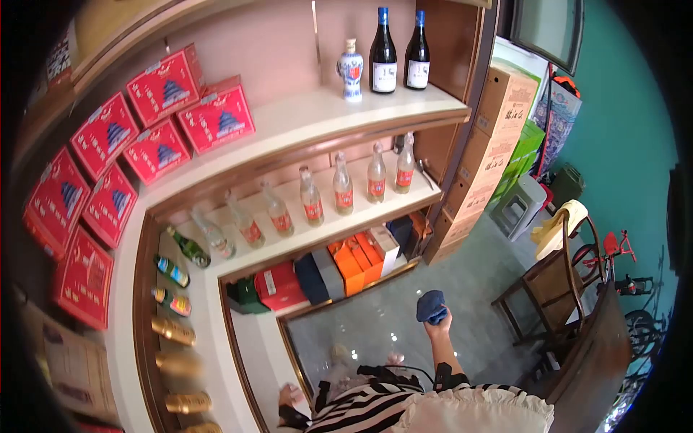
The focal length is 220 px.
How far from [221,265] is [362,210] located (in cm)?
59.2

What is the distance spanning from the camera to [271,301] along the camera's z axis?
1.021 m

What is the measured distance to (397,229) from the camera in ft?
3.385

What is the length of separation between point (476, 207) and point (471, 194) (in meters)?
0.165

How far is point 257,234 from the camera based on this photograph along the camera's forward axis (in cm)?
73.7

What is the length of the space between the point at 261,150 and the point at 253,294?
781mm

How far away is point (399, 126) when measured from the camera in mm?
553

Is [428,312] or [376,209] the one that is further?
[376,209]

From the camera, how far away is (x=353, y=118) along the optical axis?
1.831 ft

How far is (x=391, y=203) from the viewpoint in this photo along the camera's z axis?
34.10 inches

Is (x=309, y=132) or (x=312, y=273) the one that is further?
(x=312, y=273)

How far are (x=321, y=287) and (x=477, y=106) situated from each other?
1.091m

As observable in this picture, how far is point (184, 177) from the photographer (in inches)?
16.68

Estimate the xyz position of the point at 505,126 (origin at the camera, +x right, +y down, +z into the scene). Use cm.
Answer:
(60.8, -35.5, 62.6)

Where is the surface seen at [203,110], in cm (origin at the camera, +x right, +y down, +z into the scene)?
(-34.4, -26.3, 40.5)

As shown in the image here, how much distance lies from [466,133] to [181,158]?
0.961 meters

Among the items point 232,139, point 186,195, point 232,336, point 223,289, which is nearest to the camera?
point 186,195

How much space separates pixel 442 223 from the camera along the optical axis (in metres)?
1.159

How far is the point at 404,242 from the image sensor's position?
3.606 feet

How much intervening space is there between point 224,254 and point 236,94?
1.832ft

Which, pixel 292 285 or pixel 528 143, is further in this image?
pixel 528 143

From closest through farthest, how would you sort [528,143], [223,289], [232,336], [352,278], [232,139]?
1. [232,139]
2. [232,336]
3. [223,289]
4. [352,278]
5. [528,143]

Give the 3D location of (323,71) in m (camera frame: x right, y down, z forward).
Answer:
(-0.079, -0.514, 0.639)
